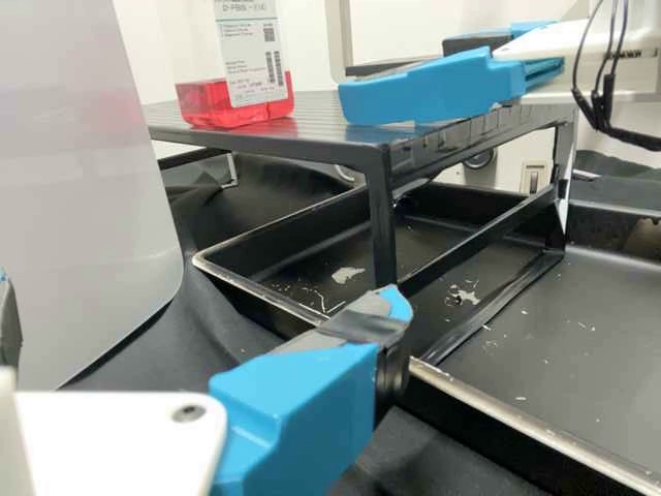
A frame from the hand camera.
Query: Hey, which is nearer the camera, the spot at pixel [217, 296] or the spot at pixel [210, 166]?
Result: spot at pixel [217, 296]
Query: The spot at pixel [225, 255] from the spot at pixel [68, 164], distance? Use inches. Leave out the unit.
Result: 5.5
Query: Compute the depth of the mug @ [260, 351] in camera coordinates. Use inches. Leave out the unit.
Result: can't see any mug
